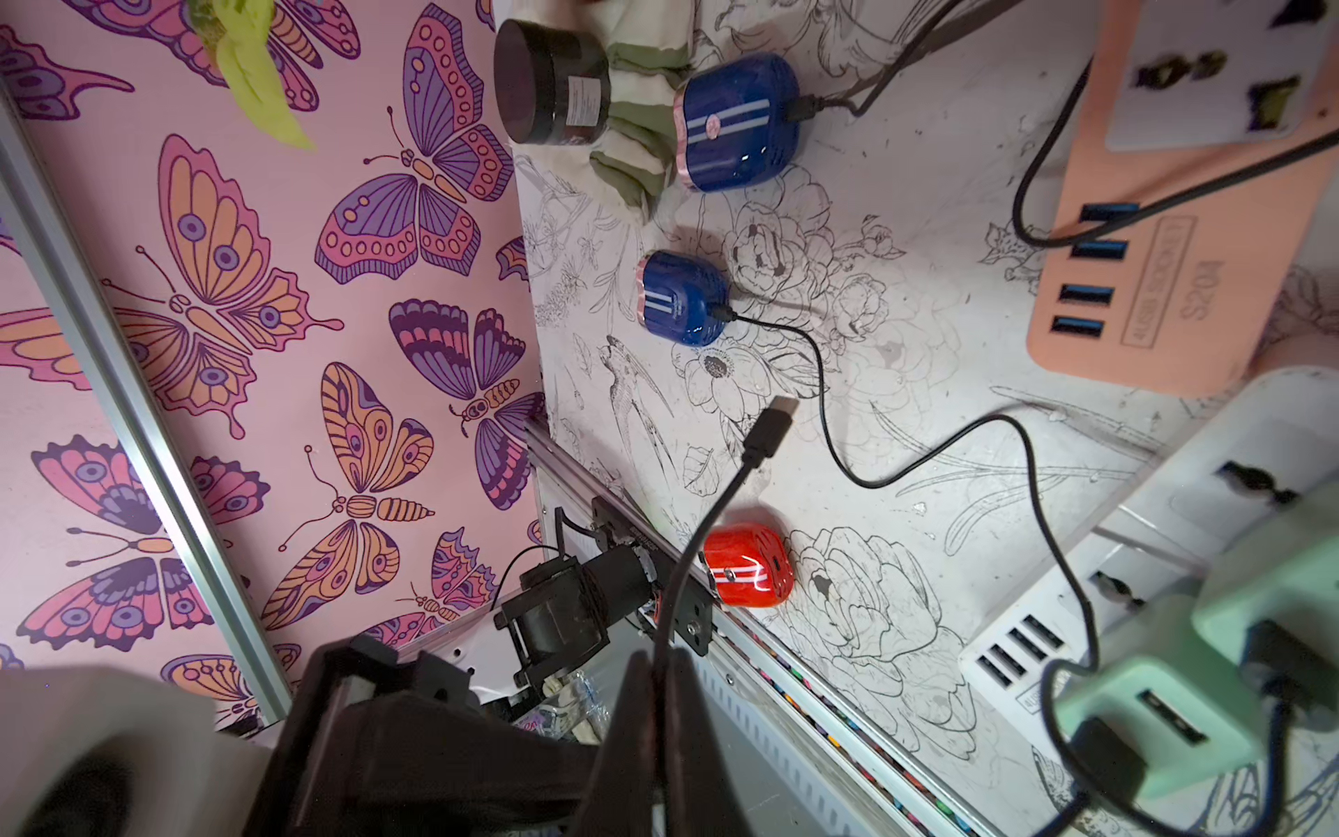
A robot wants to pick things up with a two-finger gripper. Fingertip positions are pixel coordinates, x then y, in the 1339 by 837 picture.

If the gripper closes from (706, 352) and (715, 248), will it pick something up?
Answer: Yes

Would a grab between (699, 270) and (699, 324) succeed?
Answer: No

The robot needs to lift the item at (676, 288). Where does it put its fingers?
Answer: [[699, 355], [706, 239]]

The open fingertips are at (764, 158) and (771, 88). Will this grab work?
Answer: No

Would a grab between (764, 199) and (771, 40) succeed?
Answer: Yes

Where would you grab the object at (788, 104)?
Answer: [[763, 29], [764, 209]]

